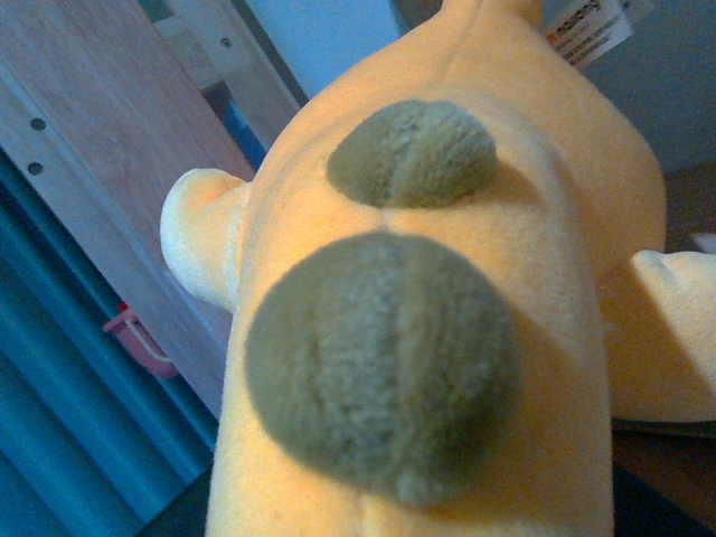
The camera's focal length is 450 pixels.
please estimate depth for the point at (317,316)
Answer in a sentence. Looking through the camera, the point at (317,316) is about 61 mm away.
Work out how far the orange-yellow plush toy near (449,280) is from the camera's viewpoint. Answer in a sentence. In camera coordinates, the orange-yellow plush toy near (449,280) has a depth of 62 mm.
Determine the distance from the orange-yellow plush toy near (449,280) to the point at (453,294). Answer in a sentence. A straight line from the orange-yellow plush toy near (449,280) to the point at (453,294) would be 2 mm long.
Calculate the distance from the point at (311,198) to the point at (412,322). Answer in a sentence. Between the point at (311,198) and the point at (412,322), the distance is 26 mm.
What's the depth to the point at (453,294)? Answer in a sentence. In this image, the depth of the point at (453,294) is roughly 61 mm.
